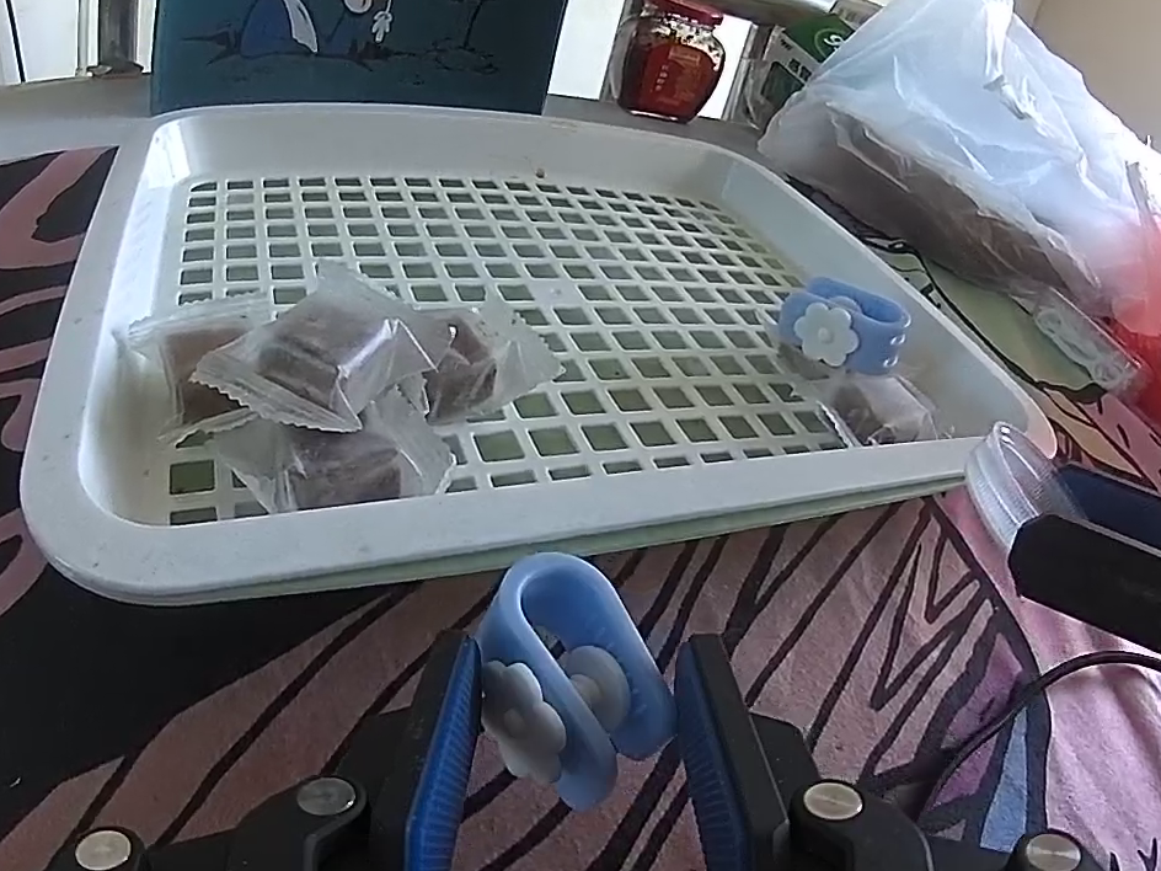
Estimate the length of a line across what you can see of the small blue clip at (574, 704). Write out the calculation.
True size: about 3.8 cm
Opposite edges: (503, 578), (616, 778)
Size in the image = sqrt((616 - 503)^2 + (778 - 578)^2) = 230 px
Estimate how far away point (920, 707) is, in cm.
18.0
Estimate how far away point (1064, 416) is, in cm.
33.2
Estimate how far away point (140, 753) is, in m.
0.123
